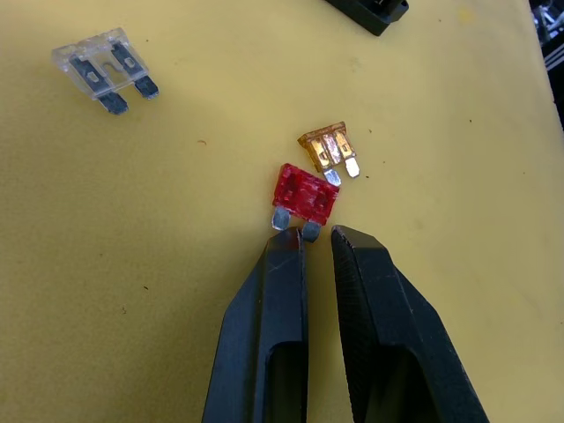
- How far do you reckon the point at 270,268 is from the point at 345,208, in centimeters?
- 4.7 centimeters
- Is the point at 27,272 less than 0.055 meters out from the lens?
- no
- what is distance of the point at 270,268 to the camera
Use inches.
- 2.9 inches
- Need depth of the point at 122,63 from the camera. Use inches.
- 3.6 inches
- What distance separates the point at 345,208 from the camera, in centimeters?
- 11.3 centimeters
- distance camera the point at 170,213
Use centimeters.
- 8.7 centimeters
